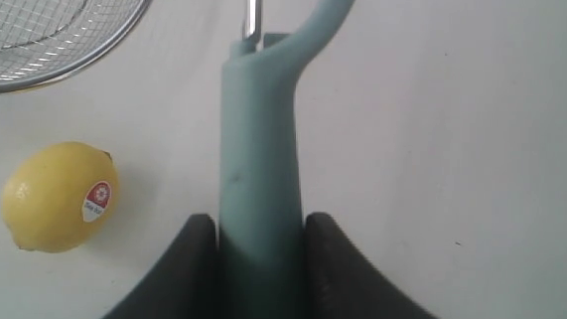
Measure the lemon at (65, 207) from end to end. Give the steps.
Real size ≈ 5.6 cm
Edge pixels: (39, 151), (82, 242)
Apparent size = √((82 - 39)² + (242 - 151)²) = 101 px
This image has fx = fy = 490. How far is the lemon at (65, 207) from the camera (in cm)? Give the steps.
Depth = focal length × real size / apparent size = 490 × 5.6 / 101 = 27.2 cm
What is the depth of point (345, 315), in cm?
7.5
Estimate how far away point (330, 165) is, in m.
0.363
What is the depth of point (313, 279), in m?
0.098
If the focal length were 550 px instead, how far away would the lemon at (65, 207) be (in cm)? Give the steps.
Depth = focal length × real size / apparent size = 550 × 5.6 / 101 = 30.5 cm
